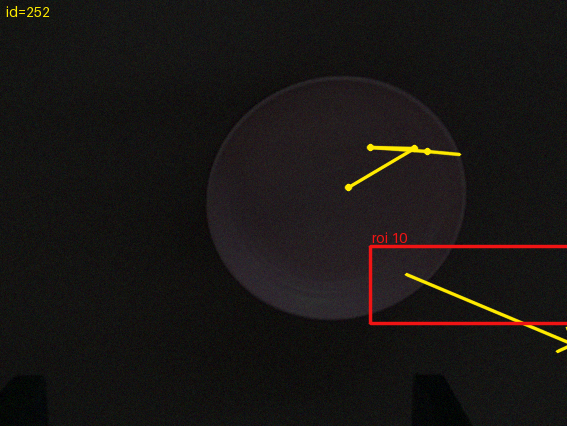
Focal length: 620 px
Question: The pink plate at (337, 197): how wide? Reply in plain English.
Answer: roughly 19.8 centimeters

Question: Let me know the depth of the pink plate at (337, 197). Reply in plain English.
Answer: Maybe 49.6 centimeters.

